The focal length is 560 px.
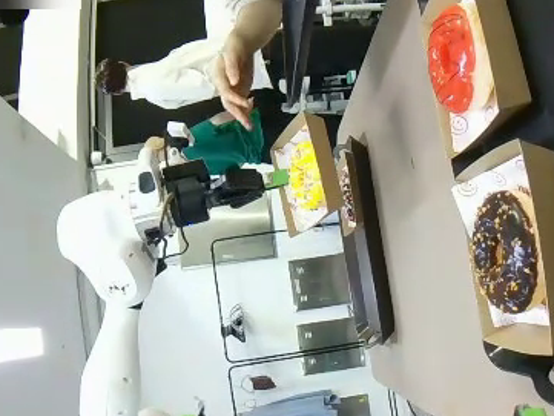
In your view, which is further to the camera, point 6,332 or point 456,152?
point 6,332

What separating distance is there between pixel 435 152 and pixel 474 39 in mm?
242

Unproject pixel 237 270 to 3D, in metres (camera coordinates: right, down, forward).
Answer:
(-0.320, 0.492, 4.389)

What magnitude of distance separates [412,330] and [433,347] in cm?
10.2

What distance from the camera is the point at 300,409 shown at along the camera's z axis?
13.469 feet

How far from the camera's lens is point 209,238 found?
14.510 feet

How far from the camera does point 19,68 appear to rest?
4.091m

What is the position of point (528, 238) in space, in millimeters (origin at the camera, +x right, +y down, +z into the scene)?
(162, 18, 335)

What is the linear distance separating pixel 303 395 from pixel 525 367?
402.6cm

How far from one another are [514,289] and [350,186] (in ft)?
2.117

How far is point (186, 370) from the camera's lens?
421.2 centimetres

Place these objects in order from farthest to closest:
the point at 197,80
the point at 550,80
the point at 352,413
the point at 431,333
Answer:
1. the point at 352,413
2. the point at 197,80
3. the point at 431,333
4. the point at 550,80

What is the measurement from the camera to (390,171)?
0.833m

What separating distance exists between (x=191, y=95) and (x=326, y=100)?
1.004m

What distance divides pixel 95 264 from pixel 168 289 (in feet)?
11.965

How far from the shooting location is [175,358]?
13.875 feet

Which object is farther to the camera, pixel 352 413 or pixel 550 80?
pixel 352 413

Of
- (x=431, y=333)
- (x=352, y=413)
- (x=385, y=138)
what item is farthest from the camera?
(x=352, y=413)

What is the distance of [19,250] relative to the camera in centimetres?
314.6

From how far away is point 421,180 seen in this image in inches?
26.80

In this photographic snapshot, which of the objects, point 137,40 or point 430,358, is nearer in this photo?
point 430,358

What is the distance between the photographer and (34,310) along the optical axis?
3.185 meters

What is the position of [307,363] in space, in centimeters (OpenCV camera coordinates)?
(22.8, 121.1, 424.7)
